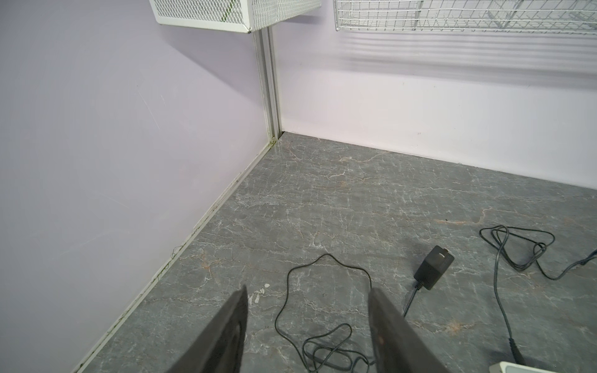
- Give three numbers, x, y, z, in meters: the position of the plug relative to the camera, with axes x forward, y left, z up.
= (0.284, -0.184, -0.098)
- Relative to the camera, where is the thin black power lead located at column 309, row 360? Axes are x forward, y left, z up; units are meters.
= (0.253, -0.009, -0.199)
